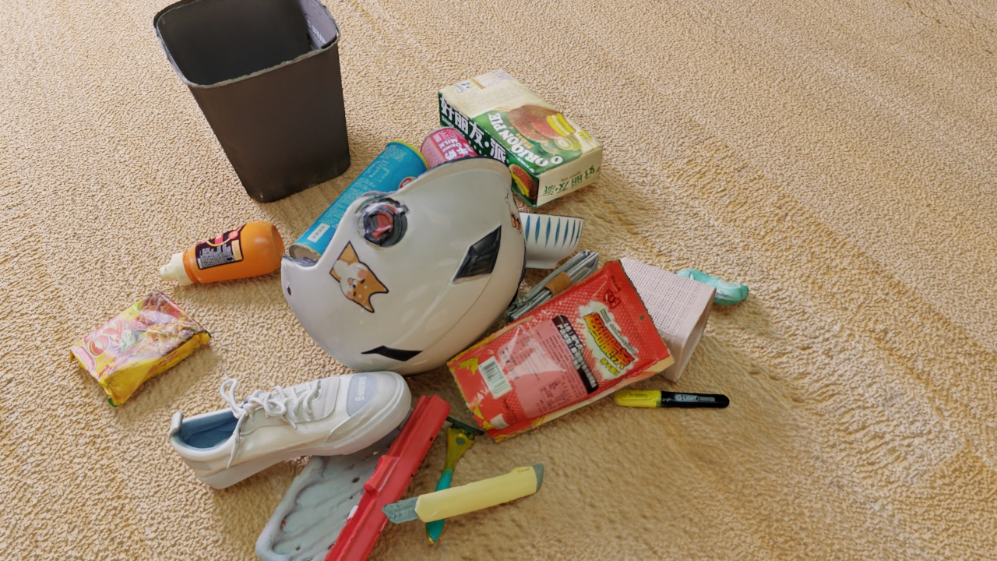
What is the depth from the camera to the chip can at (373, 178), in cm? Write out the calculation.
Edge pixels: (288, 255), (416, 150)
True span across the view ≈ 21.2 cm
Span in the image = √((416 - 288)² + (255 - 150)²) = 166 px
Focal length ≈ 710 px
Distance = focal length × true span / span in the image = 710 × 21.2 / 166 = 90.7 cm
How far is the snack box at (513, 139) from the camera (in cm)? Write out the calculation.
Edge pixels: (463, 81), (581, 188)
True span across the view ≈ 22.1 cm
Span in the image = √((581 - 463)² + (188 - 81)²) = 159 px
Distance = focal length × true span / span in the image = 710 × 22.1 / 159 = 98.7 cm
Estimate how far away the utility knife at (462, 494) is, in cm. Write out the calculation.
Edge pixels: (388, 519), (543, 476)
True span across the view ≈ 15.2 cm
Span in the image = √((543 - 388)² + (519 - 476)²) = 161 px
Distance = focal length × true span / span in the image = 710 × 15.2 / 161 = 67.0 cm
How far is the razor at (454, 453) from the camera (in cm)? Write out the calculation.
Edge pixels: (469, 431), (429, 542)
True span across the view ≈ 11.9 cm
Span in the image = √((469 - 429)² + (542 - 431)²) = 118 px
Distance = focal length × true span / span in the image = 710 × 11.9 / 118 = 71.6 cm
